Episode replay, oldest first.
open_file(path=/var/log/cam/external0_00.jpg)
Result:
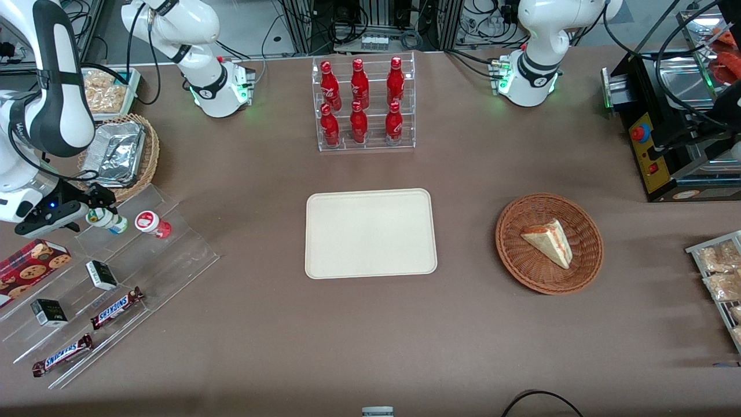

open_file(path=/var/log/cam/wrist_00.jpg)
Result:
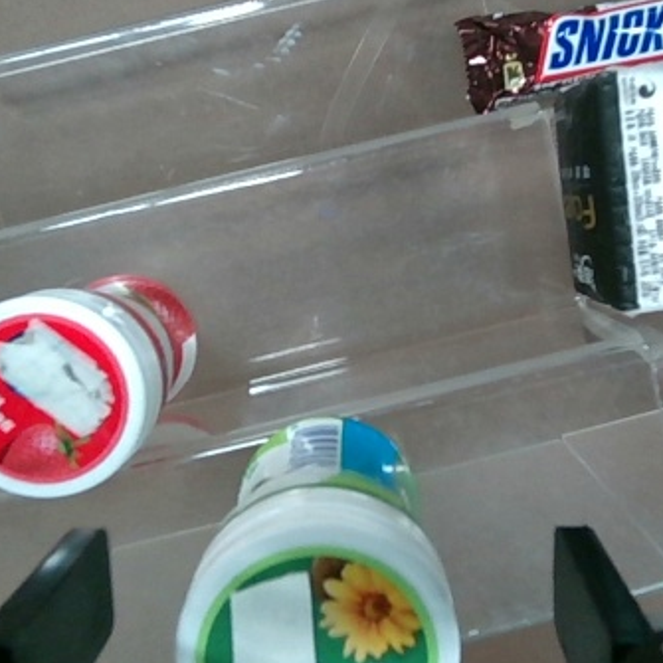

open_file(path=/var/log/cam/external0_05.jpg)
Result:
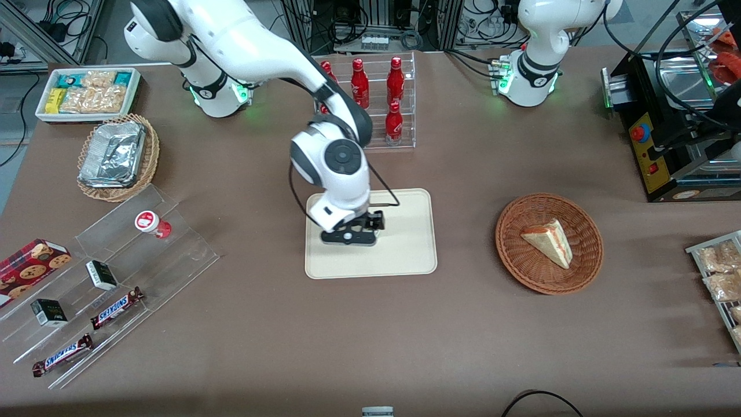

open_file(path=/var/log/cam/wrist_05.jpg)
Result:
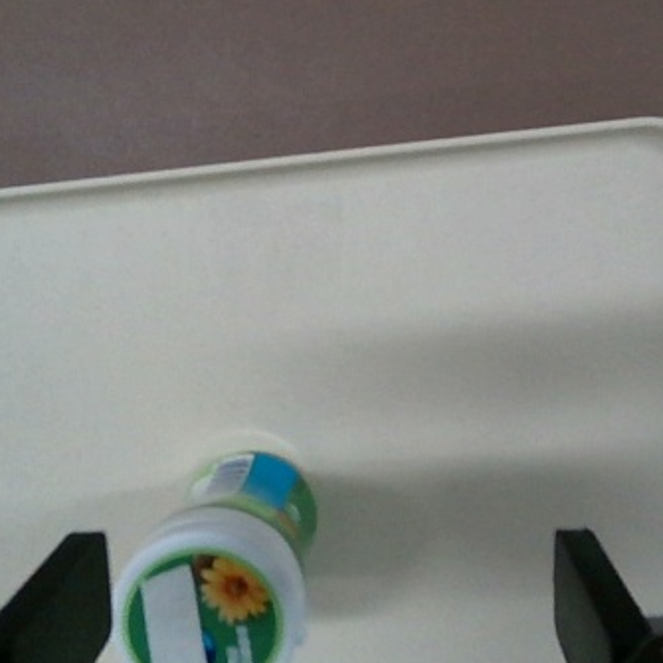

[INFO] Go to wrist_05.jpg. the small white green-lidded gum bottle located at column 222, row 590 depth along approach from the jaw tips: 5 centimeters
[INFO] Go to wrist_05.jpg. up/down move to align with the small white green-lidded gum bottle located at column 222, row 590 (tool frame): down 4 centimeters
